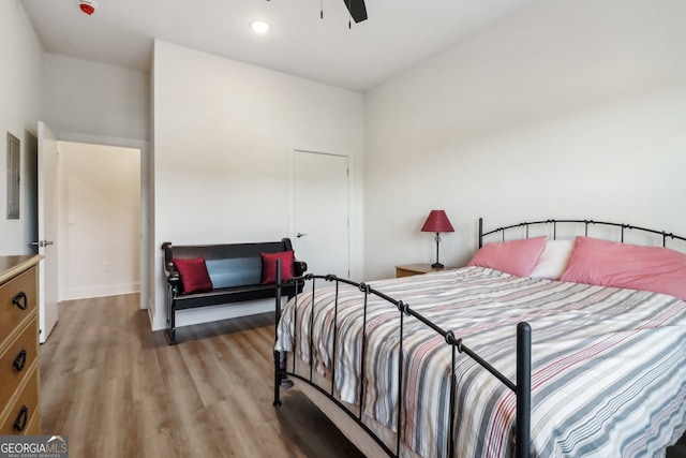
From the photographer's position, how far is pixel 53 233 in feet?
11.0

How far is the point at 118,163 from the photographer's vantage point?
4.96 meters

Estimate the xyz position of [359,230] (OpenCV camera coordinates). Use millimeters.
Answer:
(246, 16, 4883)

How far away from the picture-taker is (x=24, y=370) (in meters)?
1.24

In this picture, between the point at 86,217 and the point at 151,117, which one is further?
the point at 86,217

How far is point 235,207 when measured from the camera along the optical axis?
12.7ft

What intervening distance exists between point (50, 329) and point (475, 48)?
508 cm

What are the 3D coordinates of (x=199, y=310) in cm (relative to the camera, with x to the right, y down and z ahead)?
(-159, 91, 367)

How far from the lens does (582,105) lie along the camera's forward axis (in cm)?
250

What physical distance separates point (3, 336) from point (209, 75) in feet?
10.9

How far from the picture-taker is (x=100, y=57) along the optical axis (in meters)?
3.71

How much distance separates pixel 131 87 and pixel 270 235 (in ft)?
8.06

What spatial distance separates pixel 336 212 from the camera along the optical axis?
4664mm

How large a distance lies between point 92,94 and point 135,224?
1.99m

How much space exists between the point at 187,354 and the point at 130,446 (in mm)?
1176

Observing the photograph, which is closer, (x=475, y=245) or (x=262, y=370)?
(x=262, y=370)

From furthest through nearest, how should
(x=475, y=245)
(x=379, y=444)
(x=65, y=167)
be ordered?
(x=65, y=167), (x=475, y=245), (x=379, y=444)

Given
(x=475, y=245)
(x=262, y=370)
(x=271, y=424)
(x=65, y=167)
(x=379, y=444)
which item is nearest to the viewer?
(x=379, y=444)

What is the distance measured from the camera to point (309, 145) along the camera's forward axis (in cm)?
439

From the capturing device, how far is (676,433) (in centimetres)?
128

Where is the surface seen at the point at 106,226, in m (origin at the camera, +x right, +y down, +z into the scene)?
(-3.51, -0.03, 4.89)

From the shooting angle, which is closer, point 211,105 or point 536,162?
point 536,162

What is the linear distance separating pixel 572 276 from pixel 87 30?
4672 mm
